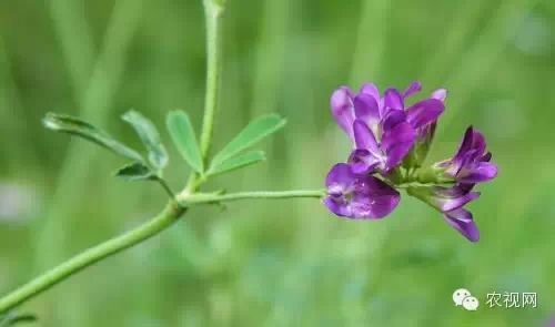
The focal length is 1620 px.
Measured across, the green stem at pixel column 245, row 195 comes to 0.1 centimeters.
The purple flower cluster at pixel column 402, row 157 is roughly 2.3 centimeters across.
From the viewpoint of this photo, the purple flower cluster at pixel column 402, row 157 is 22.6 centimeters away.
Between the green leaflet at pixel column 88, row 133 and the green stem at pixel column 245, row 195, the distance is 3.1 centimeters.
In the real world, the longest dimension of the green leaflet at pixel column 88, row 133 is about 1.6 centimeters.
